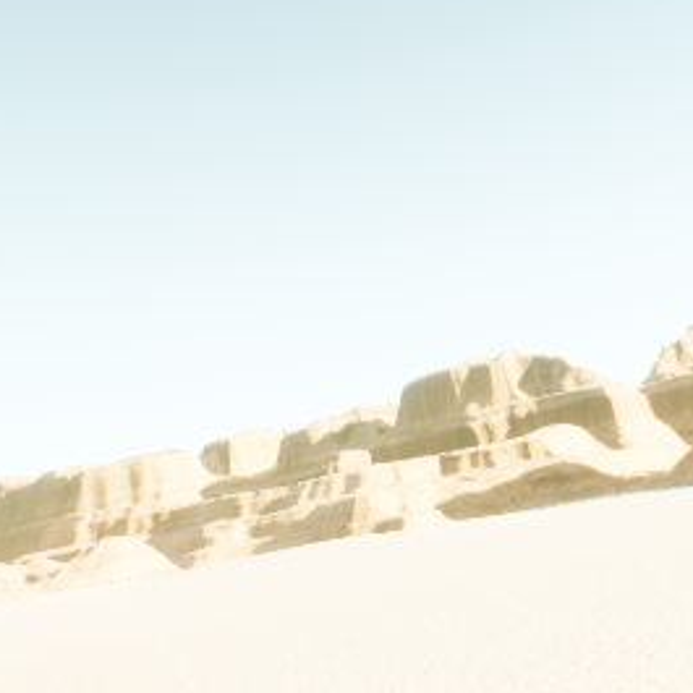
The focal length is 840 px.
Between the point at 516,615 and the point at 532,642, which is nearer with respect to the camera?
the point at 532,642

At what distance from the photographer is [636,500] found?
7459cm

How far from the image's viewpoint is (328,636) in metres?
21.5

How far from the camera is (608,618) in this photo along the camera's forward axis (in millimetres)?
16728

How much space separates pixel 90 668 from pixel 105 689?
487 cm

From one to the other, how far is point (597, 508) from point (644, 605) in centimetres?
5979

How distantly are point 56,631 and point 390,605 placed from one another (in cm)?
2129

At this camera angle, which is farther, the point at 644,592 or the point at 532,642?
the point at 644,592

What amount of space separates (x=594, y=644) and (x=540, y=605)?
5977 mm

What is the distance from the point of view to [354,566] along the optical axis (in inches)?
2042

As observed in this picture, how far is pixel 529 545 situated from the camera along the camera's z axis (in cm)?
4247

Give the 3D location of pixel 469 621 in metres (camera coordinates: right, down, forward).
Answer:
(2.77, 5.91, 19.78)

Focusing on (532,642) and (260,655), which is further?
(260,655)

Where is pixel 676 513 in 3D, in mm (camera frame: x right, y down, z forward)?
(17934, 8679, 47052)

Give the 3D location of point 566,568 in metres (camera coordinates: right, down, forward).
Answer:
(6.96, 6.74, 27.66)

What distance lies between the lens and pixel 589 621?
1681cm

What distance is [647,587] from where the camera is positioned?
65.9 ft

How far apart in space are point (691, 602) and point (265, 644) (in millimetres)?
10392

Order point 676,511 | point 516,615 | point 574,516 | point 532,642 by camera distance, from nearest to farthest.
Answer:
1. point 532,642
2. point 516,615
3. point 676,511
4. point 574,516

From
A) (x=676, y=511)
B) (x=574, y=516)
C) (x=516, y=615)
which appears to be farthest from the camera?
(x=574, y=516)

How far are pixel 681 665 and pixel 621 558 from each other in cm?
1676

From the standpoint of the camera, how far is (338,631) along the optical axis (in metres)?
22.1

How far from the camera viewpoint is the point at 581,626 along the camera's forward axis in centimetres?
1638
